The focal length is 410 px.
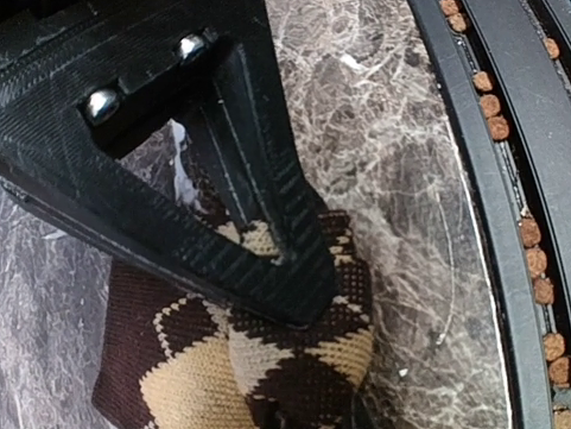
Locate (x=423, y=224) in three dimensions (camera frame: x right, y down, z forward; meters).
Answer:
(0.038, 0.003, 0.110)

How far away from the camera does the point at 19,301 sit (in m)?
0.170

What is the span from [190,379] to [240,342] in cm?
1.7

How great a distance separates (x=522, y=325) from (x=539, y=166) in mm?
45

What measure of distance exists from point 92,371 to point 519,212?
0.161m

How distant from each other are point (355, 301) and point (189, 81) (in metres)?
0.061

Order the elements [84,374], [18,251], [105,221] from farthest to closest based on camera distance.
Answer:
[18,251], [84,374], [105,221]

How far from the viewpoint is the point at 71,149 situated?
0.191ft

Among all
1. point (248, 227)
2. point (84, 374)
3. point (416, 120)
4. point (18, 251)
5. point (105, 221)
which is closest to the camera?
point (105, 221)

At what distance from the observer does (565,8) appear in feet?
0.346

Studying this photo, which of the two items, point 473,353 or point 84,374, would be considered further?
point 84,374

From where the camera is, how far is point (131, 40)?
64mm

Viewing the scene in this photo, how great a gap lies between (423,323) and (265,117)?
6.7cm

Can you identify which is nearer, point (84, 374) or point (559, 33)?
point (559, 33)

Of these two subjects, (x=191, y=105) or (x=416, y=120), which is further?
(x=416, y=120)

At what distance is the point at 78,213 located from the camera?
0.063m

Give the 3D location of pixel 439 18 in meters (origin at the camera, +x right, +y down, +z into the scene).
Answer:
(0.053, -0.068, 0.124)

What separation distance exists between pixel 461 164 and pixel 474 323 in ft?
0.149

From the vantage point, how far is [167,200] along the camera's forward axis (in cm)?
7.1

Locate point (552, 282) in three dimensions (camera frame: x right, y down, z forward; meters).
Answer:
(0.074, 0.020, 0.095)

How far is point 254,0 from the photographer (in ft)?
0.266

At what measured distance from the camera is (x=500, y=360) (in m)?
0.092

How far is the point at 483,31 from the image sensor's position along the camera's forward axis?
117mm
